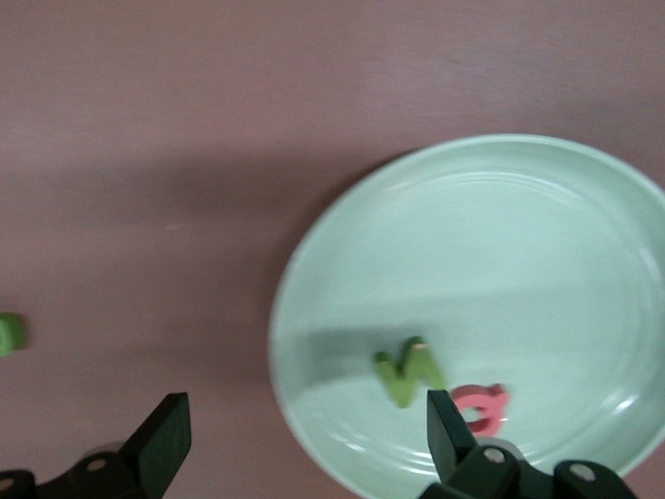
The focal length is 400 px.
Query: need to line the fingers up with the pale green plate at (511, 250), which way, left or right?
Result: right
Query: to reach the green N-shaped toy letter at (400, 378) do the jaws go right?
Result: yes
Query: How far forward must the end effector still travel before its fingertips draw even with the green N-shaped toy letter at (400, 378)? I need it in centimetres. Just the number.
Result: 4.3
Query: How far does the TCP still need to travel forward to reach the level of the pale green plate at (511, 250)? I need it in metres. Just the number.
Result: 0.035
